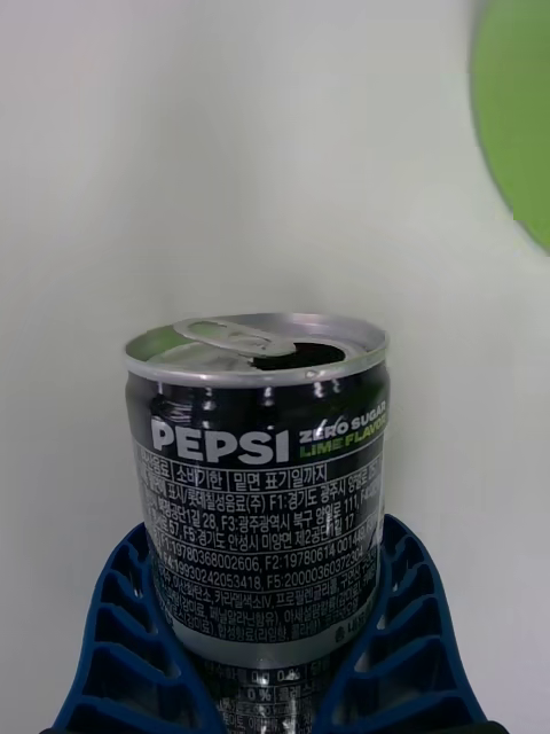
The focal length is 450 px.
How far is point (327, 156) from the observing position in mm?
161

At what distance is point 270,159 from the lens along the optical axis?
0.159 meters

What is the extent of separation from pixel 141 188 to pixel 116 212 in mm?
12

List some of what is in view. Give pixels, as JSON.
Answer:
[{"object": "can", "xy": [261, 482]}]

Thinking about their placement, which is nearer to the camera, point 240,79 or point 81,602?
point 81,602

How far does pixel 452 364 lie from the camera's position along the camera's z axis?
158 millimetres

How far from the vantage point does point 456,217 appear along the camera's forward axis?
0.163 m

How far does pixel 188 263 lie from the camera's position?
0.154 m

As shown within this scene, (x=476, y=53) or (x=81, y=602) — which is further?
(x=476, y=53)

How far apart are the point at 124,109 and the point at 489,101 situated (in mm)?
130

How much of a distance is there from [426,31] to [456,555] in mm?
191

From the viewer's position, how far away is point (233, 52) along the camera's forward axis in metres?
0.161

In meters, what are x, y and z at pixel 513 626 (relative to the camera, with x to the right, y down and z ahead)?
(0.081, 0.086, 0.149)

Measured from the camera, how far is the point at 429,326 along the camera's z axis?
158 mm

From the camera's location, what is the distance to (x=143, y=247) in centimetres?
15.3

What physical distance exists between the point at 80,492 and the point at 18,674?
0.054m

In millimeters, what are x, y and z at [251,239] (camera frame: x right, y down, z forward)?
(-8, -45, 156)
